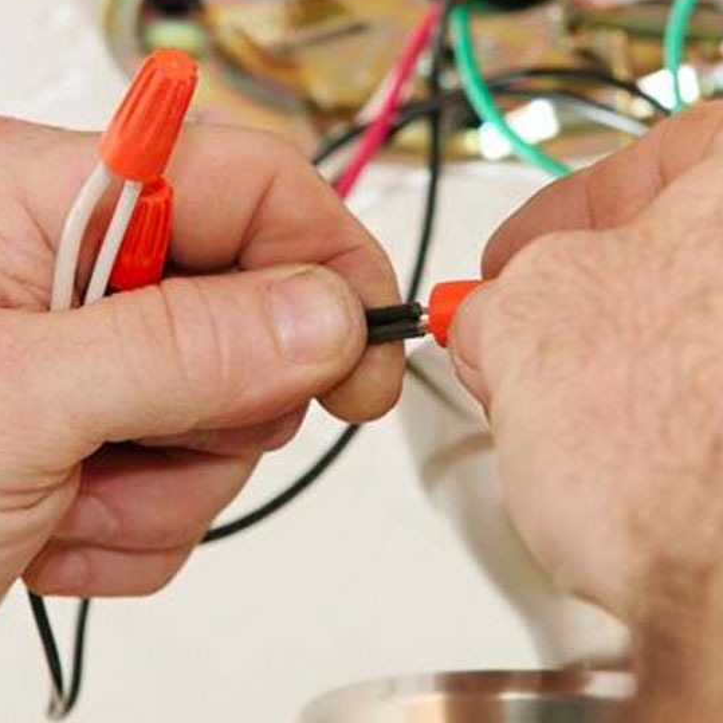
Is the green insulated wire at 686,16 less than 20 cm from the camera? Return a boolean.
false

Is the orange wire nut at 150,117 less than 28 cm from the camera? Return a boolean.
false

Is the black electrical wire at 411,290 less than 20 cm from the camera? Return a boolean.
false

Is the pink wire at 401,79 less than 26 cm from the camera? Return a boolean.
false

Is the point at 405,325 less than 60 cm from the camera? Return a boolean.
true

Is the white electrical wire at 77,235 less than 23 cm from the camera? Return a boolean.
false

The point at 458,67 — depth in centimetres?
around 53.3 cm

